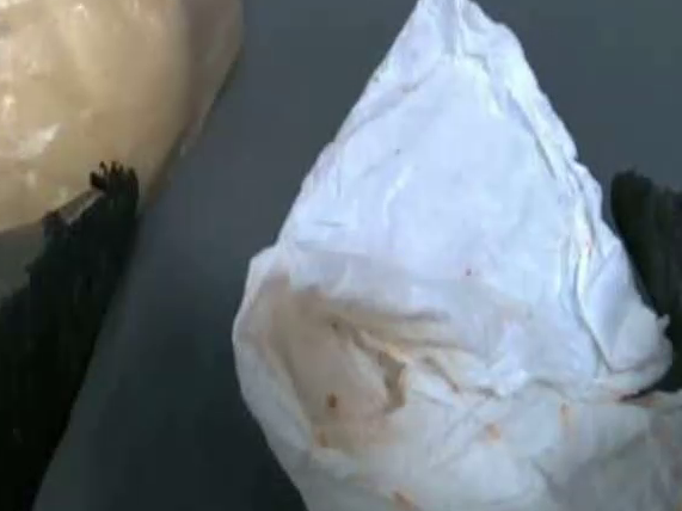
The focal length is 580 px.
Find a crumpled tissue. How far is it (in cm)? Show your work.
Location: (473, 334)
Endpoints: (256, 419), (622, 243)
Apparent size = √((622 − 256)² + (419 − 243)²) = 406 px
True size ≈ 6.8 cm
Distance from the camera = focal length × true size / apparent size = 580 × 6.8 / 406 = 9.7 cm
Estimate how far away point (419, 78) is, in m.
0.121
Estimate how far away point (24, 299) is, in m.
0.083
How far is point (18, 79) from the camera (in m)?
0.102
